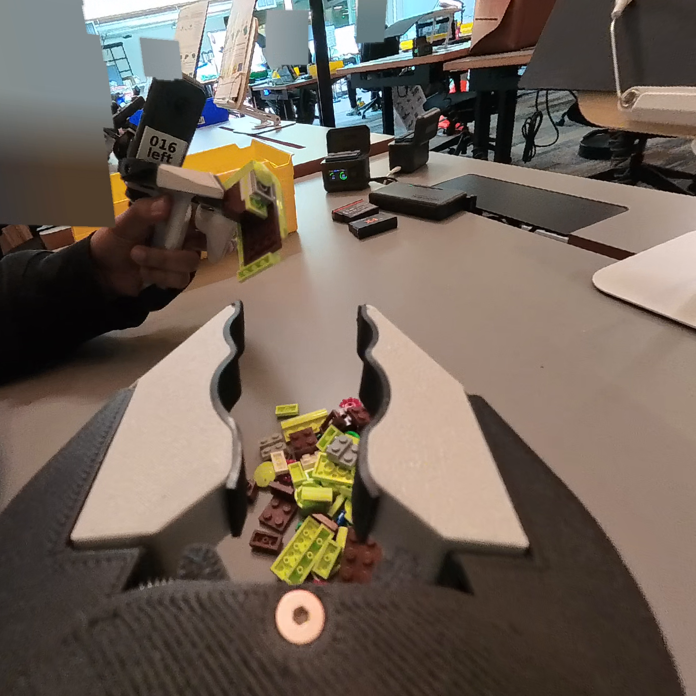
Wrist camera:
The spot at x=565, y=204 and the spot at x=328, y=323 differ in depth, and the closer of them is the spot at x=328, y=323.
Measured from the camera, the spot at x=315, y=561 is 19.0 cm away.
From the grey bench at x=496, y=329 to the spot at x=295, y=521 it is 21.7 cm.
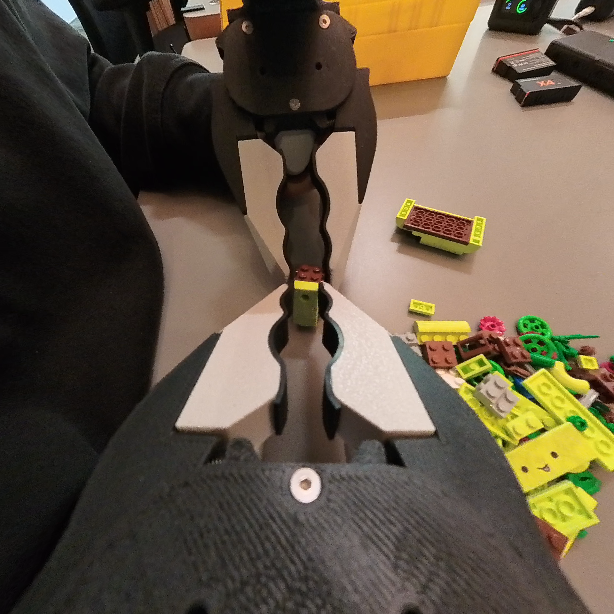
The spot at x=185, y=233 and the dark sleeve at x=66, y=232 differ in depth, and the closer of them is the dark sleeve at x=66, y=232.
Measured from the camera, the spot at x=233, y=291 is 20.4 cm away.
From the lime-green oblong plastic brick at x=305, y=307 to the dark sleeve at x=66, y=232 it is 14.9 cm.
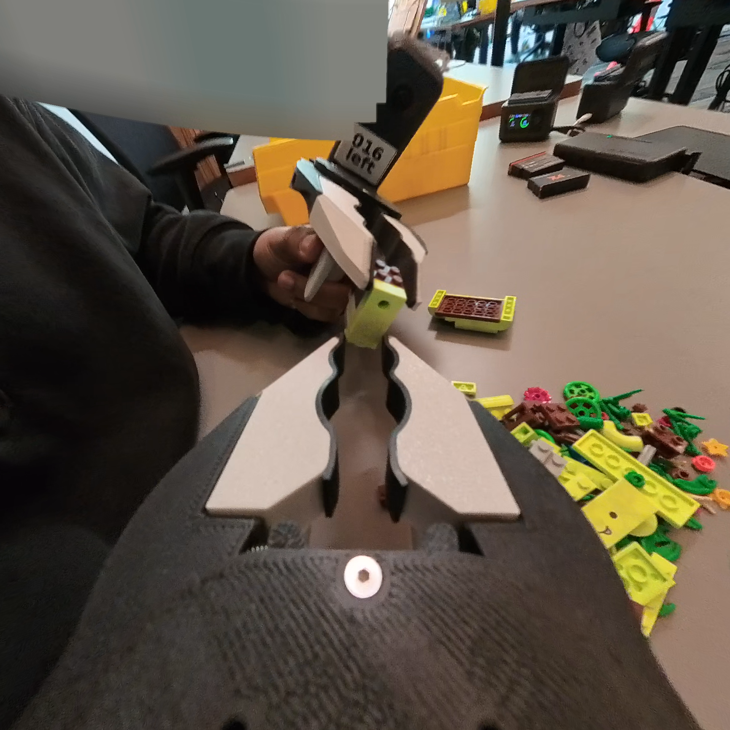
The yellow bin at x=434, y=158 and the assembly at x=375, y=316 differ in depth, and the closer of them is the assembly.
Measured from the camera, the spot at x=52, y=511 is 14.7 cm away.
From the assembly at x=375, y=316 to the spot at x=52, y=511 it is 18.1 cm.
